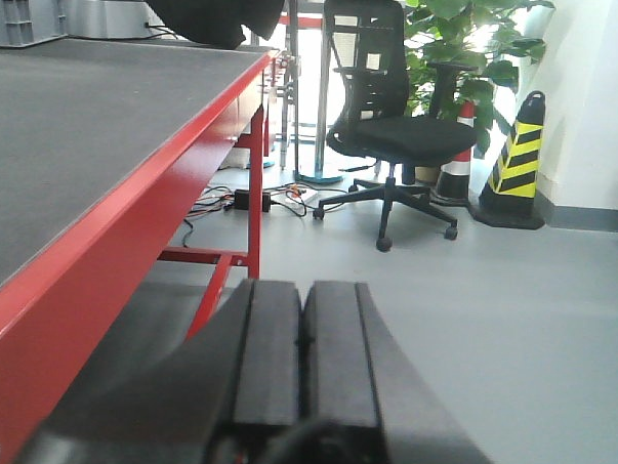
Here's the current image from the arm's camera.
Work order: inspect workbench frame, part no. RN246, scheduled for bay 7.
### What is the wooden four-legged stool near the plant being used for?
It's a black swivel chair on wheels, not a wooden stool.

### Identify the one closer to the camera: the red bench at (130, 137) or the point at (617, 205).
the red bench at (130, 137)

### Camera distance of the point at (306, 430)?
~0.07 m

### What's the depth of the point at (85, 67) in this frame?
~1.15 m

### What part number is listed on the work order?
RN246

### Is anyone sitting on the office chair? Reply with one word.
No

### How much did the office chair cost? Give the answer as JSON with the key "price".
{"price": "can't tell from the photo"}

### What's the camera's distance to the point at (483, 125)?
~2.55 m

